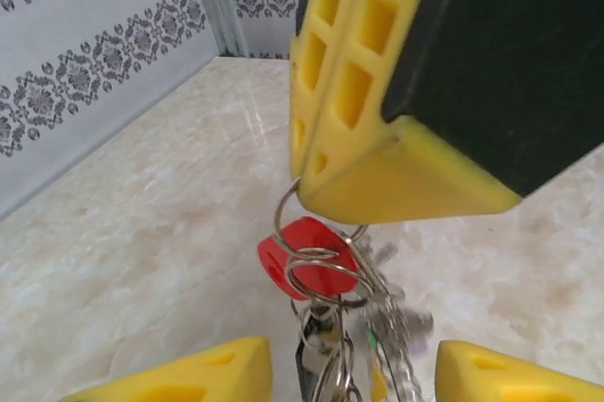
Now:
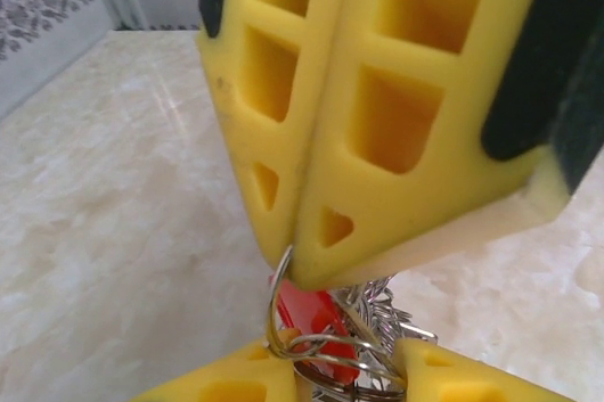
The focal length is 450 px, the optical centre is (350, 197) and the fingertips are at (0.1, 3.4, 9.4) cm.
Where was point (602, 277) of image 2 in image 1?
out of view
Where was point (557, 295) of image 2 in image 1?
out of view
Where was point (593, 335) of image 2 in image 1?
out of view
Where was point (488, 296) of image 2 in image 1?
[570, 348]
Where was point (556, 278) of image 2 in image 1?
out of view
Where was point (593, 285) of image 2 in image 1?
out of view
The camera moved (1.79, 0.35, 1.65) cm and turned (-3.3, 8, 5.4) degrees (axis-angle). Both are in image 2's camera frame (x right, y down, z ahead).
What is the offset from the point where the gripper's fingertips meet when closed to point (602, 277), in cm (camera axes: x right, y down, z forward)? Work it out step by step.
Match in image 1: out of view, so can't triangulate
Depth ≈ 29.1 cm
Right of the camera ≈ 16.5 cm
Down from the camera ≈ 5.2 cm
From the fingertips = (right, down, depth) - fingertips = (16.5, 5.2, 29.1) - (0.1, 3.4, 9.4) = (16.4, 1.8, 19.7) cm
Between the fingers? no
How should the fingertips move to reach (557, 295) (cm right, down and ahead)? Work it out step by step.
Match in image 1: out of view, so can't triangulate
Depth ≈ 28.7 cm
Right of the camera ≈ 13.4 cm
Down from the camera ≈ 6.3 cm
From the fingertips = (right, down, depth) - fingertips = (13.4, 6.3, 28.7) - (0.1, 3.4, 9.4) = (13.3, 2.9, 19.3) cm
Between the fingers? no
